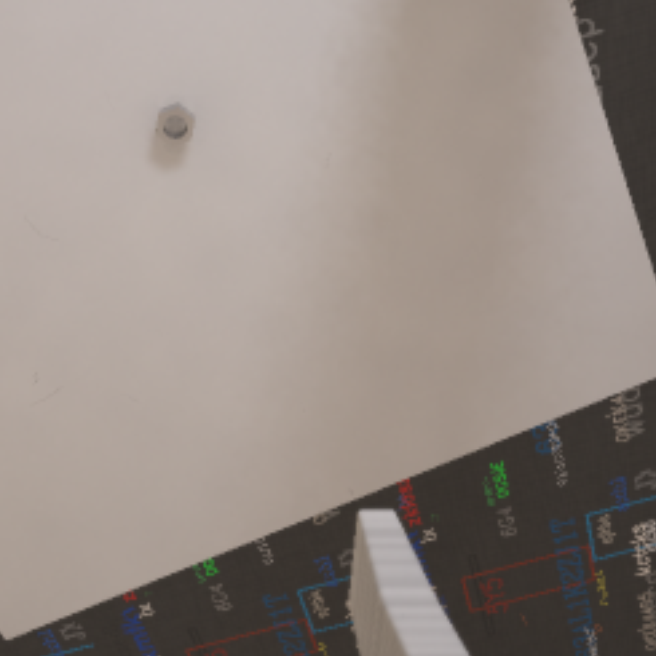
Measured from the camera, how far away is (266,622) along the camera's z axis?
0.493 m

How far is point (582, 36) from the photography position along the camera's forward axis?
0.329 meters

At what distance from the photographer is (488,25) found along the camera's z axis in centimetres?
31.6

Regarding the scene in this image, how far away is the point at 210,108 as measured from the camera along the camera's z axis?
0.311 metres

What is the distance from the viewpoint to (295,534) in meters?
0.458

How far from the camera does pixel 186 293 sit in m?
0.359

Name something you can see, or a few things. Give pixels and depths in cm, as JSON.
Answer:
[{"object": "nut", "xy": [175, 137], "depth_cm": 30.8}]
